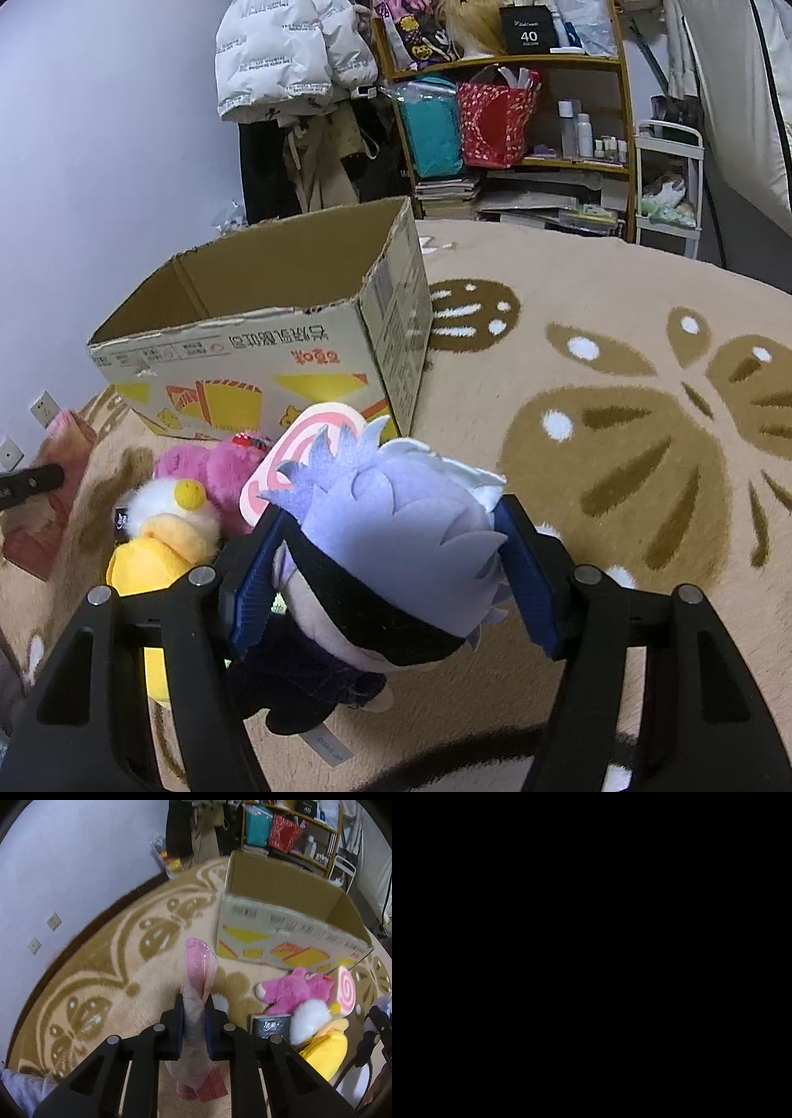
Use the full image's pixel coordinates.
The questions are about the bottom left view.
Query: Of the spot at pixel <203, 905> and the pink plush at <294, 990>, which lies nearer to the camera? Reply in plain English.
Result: It looks like the pink plush at <294, 990> is nearer.
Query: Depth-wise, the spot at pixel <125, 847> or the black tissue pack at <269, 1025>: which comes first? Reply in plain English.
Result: The closer one is the black tissue pack at <269, 1025>.
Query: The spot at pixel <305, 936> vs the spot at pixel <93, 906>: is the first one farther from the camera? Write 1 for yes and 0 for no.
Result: 0
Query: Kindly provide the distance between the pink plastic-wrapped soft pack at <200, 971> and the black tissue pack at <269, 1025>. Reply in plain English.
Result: 10.1 centimetres or so.
